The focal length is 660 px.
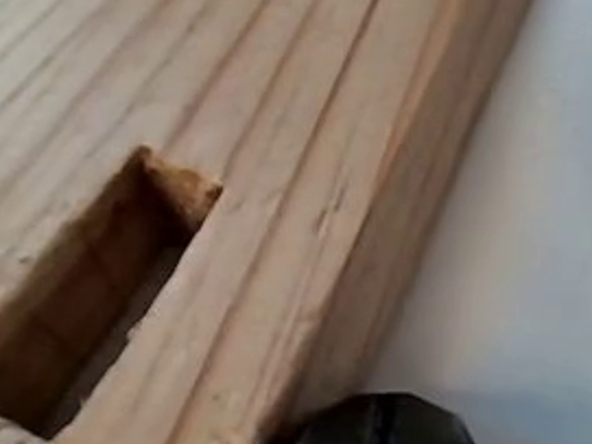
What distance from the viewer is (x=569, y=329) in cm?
9.5

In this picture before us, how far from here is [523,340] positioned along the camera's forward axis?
0.309 ft

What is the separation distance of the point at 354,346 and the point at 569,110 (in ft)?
0.22

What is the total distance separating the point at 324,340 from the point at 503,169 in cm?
5.2

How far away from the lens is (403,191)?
0.10m

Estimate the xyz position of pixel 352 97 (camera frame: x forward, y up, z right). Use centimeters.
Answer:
(10.7, 1.8, 0.9)

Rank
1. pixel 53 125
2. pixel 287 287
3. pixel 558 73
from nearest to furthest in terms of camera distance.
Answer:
1. pixel 287 287
2. pixel 53 125
3. pixel 558 73

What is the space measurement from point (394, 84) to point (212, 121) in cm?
2.8

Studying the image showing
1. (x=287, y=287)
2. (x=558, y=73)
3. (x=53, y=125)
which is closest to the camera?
(x=287, y=287)

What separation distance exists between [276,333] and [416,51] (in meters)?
0.06

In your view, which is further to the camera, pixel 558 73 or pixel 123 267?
pixel 558 73

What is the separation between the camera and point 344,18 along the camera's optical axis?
118 millimetres

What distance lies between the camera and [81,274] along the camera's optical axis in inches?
3.70

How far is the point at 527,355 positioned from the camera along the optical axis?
9.3 centimetres

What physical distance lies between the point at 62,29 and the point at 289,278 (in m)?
0.06

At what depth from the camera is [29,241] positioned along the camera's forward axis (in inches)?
3.64

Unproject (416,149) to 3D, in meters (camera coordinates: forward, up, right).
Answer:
(0.105, 0.011, 0.018)

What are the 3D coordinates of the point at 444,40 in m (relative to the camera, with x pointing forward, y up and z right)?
(0.115, 0.029, 0.025)

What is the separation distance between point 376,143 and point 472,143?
25mm

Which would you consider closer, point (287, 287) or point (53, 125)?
point (287, 287)

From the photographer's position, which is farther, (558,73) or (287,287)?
(558,73)

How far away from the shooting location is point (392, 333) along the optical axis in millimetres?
93

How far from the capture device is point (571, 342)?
94 mm
